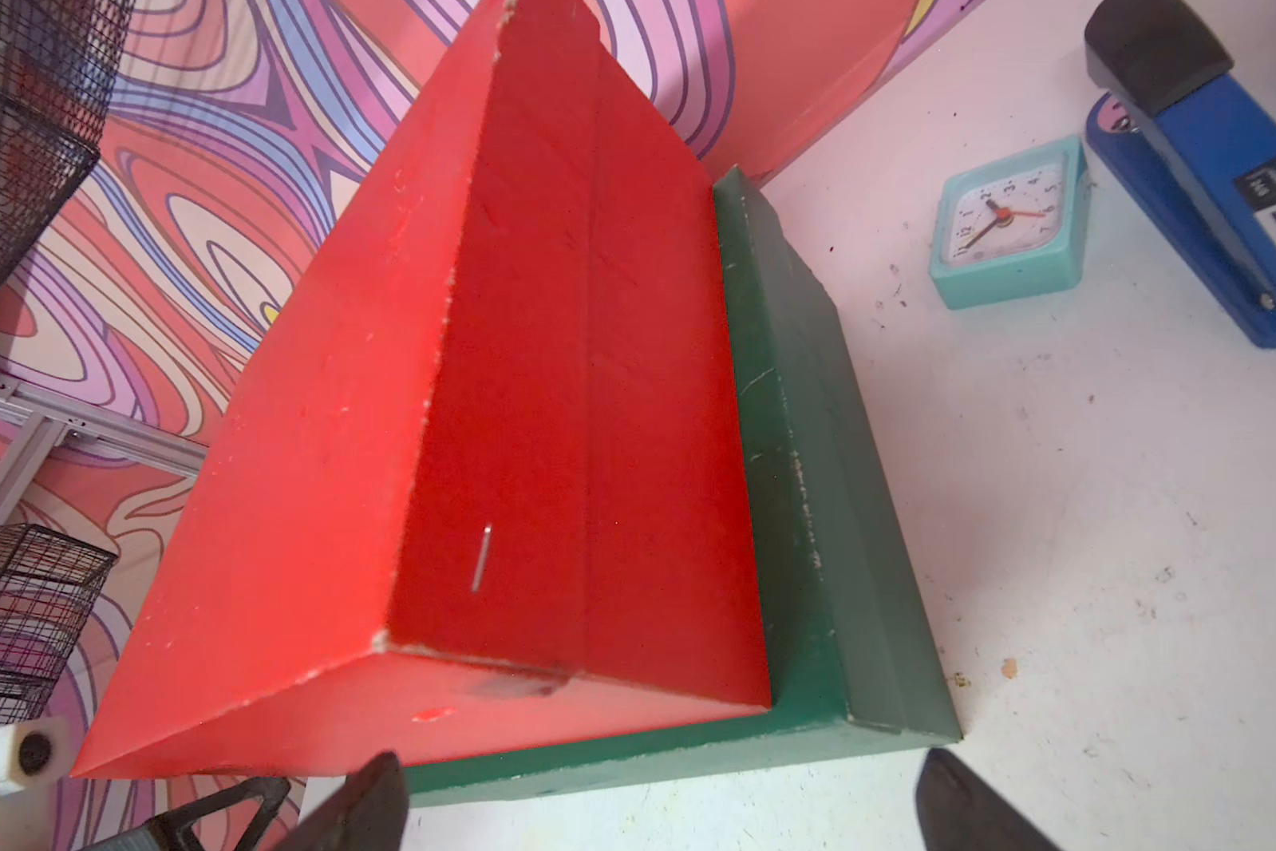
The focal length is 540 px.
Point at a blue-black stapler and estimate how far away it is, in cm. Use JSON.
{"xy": [1252, 217], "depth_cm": 19.1}
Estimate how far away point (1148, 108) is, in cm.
21.4
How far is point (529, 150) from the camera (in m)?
0.149
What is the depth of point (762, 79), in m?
0.421
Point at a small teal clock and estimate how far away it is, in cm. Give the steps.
Location: (1013, 213)
Edges: (998, 161), (1022, 296)
Size in the image = sqrt((1022 - 998)**2 + (296 - 161)**2) = 137 px
Actual size ~ 7.0 cm
Depth = focal length * actual size / size in the image = 540 * 7.0 / 137 = 27.6 cm
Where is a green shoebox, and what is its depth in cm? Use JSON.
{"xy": [859, 686], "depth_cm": 15.6}
